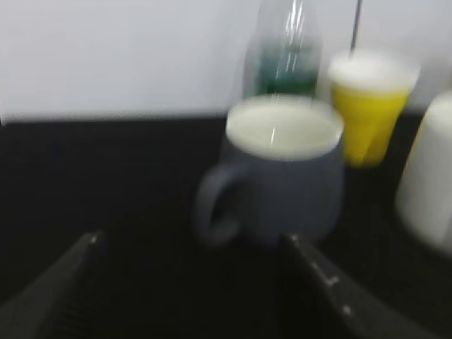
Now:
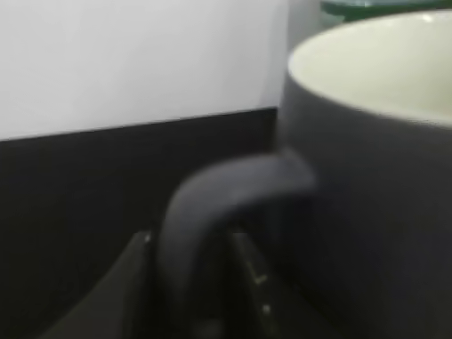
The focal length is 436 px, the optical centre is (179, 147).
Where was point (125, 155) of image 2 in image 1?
[148, 131]
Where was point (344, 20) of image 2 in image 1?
[263, 78]
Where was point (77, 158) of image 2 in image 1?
[121, 130]
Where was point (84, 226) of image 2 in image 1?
[130, 165]
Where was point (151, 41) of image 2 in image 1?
[167, 66]
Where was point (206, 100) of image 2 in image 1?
[195, 102]
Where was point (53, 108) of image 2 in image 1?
[105, 98]
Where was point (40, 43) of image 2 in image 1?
[103, 61]
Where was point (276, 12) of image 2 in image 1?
[239, 58]
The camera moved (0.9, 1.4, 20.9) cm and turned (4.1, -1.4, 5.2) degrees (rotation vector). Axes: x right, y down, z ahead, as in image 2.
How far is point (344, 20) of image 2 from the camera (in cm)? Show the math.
Match in image 1: (263, 78)
Lens distortion: small
Corrected for the turn = (263, 78) rotated by (-4.1, 1.4, -5.2) degrees = (268, 102)
Shift in y = 102 - 20 = 82 px
Pixels from centre = 102 - 147 = -45 px
Depth = (focal length * move down - pixels from centre * move ahead) / shift = (436 * 1.4 - (-45) * 20.9) / 82 = (610.4 - (-940.5)) / 82 = 1550.9 / 82 = 18.9 cm
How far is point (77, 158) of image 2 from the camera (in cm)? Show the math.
Match in image 1: (121, 130)
Lens distortion: small
Corrected for the turn = (121, 130) rotated by (-4.1, 1.4, -5.2) degrees = (132, 166)
Shift in x = 132 - 77 = 55 px
Pixels from centre = 132 - 179 = -47 px
Depth = (focal length * move right - pixels from centre * move ahead) / shift = (436 * 0.9 - (-47) * 20.9) / 55 = (392.4 - (-982.3)) / 55 = 1374.7 / 55 = 25.0 cm
